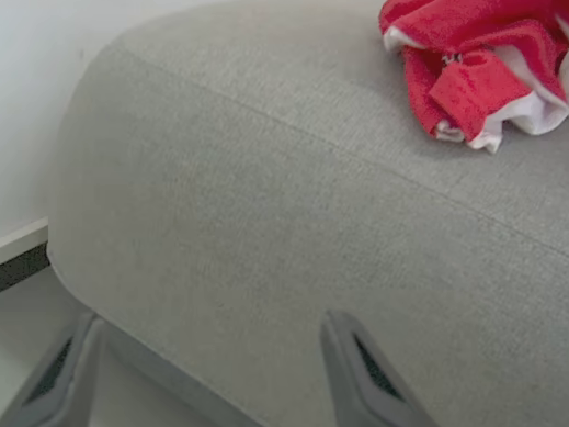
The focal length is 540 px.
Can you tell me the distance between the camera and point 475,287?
1.034 ft

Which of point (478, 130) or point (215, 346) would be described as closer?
point (478, 130)

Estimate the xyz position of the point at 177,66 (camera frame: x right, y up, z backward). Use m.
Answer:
(-0.077, 0.104, -0.382)

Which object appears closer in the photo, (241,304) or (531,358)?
(531,358)

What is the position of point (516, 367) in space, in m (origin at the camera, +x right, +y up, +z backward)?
(0.125, -0.085, -0.312)

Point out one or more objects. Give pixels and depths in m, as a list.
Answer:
- seat [428, 306]: 0.323 m
- clothing [538, 34]: 0.352 m

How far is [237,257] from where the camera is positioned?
36.5 centimetres

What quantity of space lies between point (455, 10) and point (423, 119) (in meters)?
0.070

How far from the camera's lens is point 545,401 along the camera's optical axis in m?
0.310

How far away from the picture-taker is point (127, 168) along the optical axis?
0.386 meters

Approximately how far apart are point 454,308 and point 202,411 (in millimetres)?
266

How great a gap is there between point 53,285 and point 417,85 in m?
0.438

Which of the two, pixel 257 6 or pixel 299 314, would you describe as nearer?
pixel 299 314

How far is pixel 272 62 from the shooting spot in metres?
0.387

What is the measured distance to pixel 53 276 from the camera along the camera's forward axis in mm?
589

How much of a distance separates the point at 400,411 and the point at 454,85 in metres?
0.291

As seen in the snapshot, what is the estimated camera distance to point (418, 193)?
33.0cm

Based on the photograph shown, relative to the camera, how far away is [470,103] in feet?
1.093
